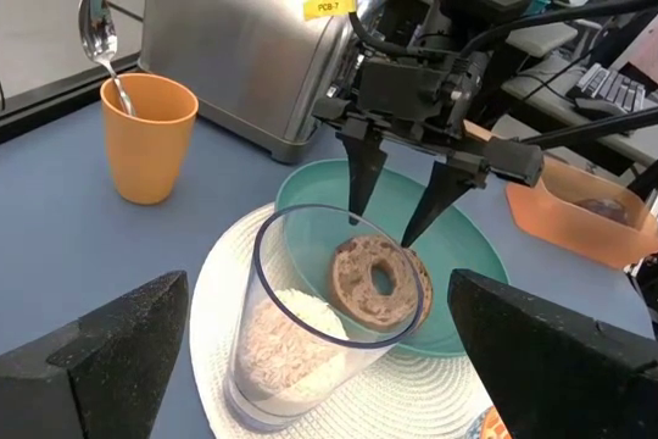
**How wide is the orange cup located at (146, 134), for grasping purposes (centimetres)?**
about 7.3 centimetres

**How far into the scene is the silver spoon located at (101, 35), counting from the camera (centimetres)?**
about 31.3 centimetres

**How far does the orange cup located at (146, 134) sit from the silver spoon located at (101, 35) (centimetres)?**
about 8.5 centimetres

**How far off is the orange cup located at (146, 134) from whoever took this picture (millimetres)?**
about 322 millimetres

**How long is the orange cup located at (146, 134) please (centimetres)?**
about 12.1 centimetres

